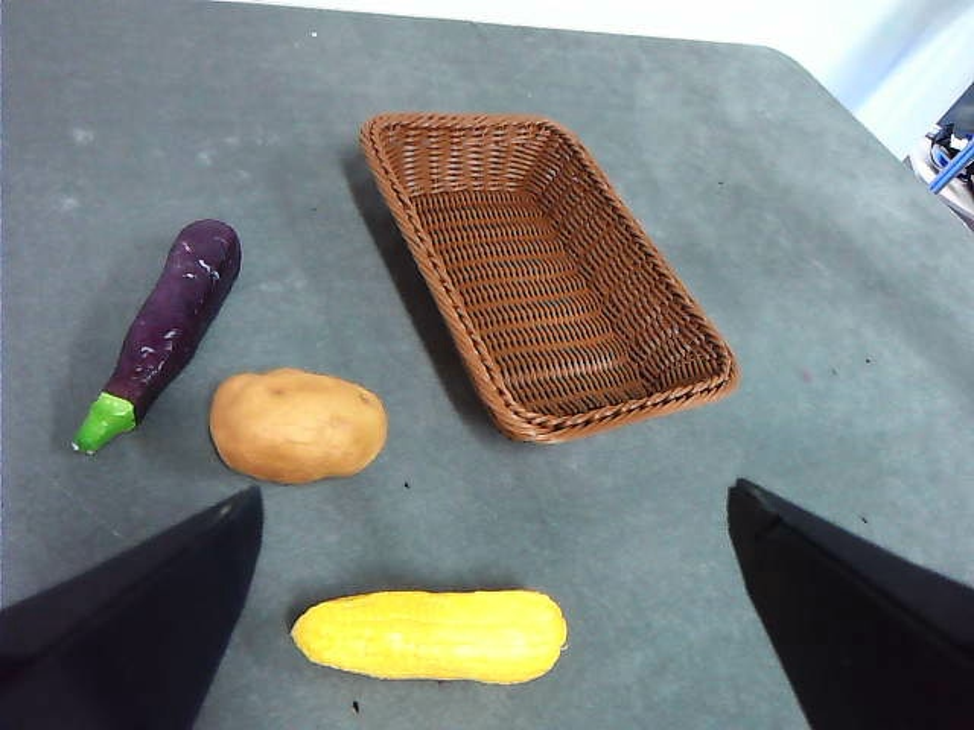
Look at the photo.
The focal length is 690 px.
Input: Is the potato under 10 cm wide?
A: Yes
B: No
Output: A: Yes
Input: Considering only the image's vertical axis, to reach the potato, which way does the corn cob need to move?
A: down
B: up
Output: B: up
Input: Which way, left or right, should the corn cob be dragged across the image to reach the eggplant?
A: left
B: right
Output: A: left
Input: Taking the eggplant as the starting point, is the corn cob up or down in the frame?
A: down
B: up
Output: A: down
